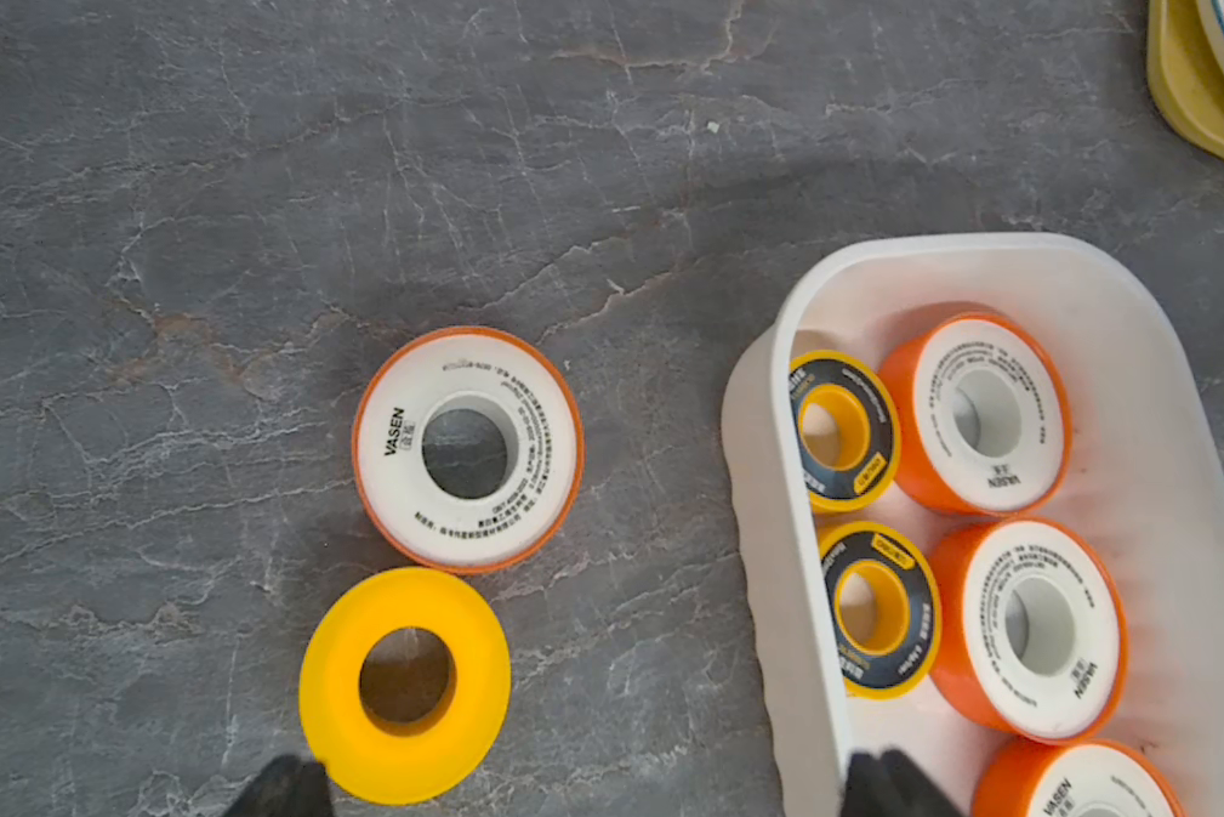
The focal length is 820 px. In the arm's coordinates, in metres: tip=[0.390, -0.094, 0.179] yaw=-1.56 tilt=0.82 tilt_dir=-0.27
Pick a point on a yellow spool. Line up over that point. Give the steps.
Yellow spool: pixel (404, 686)
Where the gripper would land: (427, 674)
Gap right in the picture: about -0.006 m
Gap up in the picture: about -0.003 m
Picture right, in the arm's axes = (cos(yaw), sin(yaw)) = (cos(-1.56), sin(-1.56)) = (0.011, -1.000)
Picture up, in the arm's axes = (-sin(yaw), cos(yaw)) = (1.000, 0.011)
Move = gap right * picture right + gap up * picture up = -0.006 * (0.011, -1.000) + (-0.003) * (1.000, 0.011) = (-0.003, 0.006) m
Goal = tip + move = (0.390, -0.094) + (-0.003, 0.006) = (0.387, -0.088) m
Length of the move = sqrt((-0.003)^2 + 0.006^2) = 0.007 m
Lined up already (within 0.02 m)? 0.007 < 0.02, so yes
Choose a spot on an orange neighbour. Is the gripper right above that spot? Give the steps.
Orange neighbour: pixel (470, 448)
Where the gripper would land: (427, 674)
Gap right in the picture: about 0.011 m
Gap up in the picture: about 0.066 m
Picture right, in the arm's axes = (cos(yaw), sin(yaw)) = (cos(-1.56), sin(-1.56)) = (0.011, -1.000)
Picture up, in the arm's axes = (-sin(yaw), cos(yaw)) = (1.000, 0.011)
Move = gap right * picture right + gap up * picture up = 0.011 * (0.011, -1.000) + 0.066 * (1.000, 0.011) = (0.066, -0.010) m
Goal = tip + move = (0.390, -0.094) + (0.066, -0.010) = (0.456, -0.104) m
Length of the move = sqrt(0.066^2 + (-0.010)^2) = 0.067 m
Lined up (within 0.02 m)? 0.067 >= 0.02, so no
